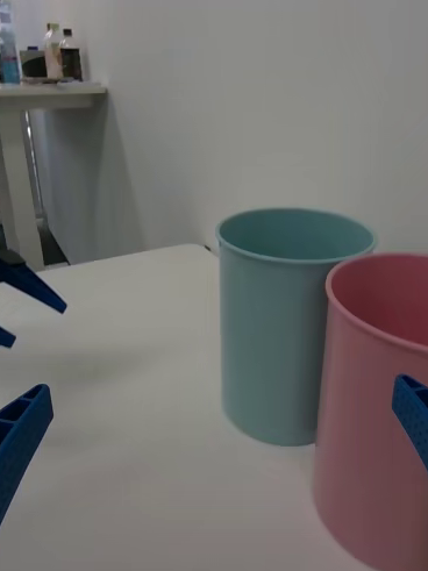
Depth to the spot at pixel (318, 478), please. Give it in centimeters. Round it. 42 centimeters
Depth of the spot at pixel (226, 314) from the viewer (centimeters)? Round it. 48 centimeters
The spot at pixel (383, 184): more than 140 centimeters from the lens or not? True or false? false
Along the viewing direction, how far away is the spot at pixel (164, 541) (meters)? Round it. 0.41 meters
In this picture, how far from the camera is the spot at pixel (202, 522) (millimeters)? 421 millimeters
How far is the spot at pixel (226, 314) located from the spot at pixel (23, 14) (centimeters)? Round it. 255 centimeters
